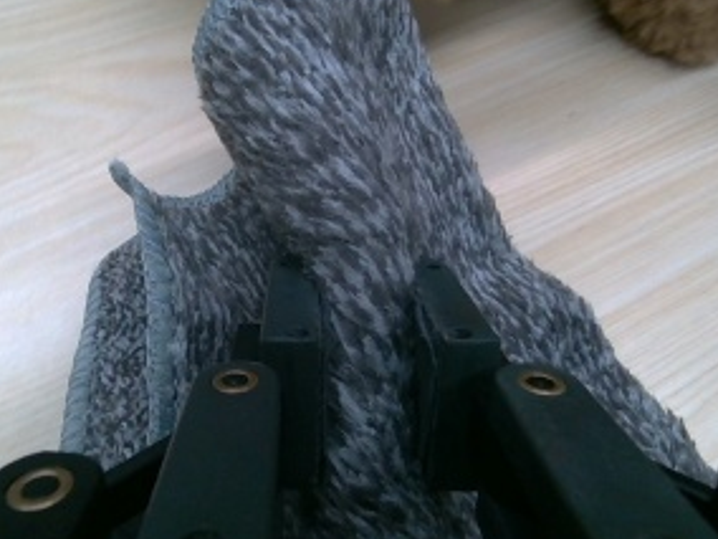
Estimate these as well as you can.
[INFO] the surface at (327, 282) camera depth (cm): 9.4
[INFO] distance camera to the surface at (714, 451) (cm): 15.7
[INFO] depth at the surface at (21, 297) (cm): 14.3
